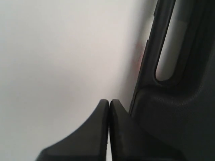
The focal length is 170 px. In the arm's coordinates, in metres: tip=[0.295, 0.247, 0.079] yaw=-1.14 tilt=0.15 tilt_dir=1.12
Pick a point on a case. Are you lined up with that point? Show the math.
Case: pixel (174, 121)
Going straight down, the gripper lands at: (114, 84)
Error right in the image ≈ 0.057 m
Error up in the image ≈ -0.014 m
Image right, in the arm's axes = (cos(yaw), sin(yaw)) = (cos(-1.14), sin(-1.14)) = (0.418, -0.909)
Image up, in the arm's axes = (-sin(yaw), cos(yaw)) = (0.909, 0.418)
Move = error right × image right + error up × image up = 0.057 × (0.418, -0.909) + (-0.014) × (0.909, 0.418) = (0.011, -0.058) m
New position = tip + move = (0.295, 0.247) + (0.011, -0.058) = (0.306, 0.189) m
Length of the move = √(0.011² + (-0.058)²) = 0.059 m
Lined up (within 0.02 m)? 0.059 ≥ 0.02, so no
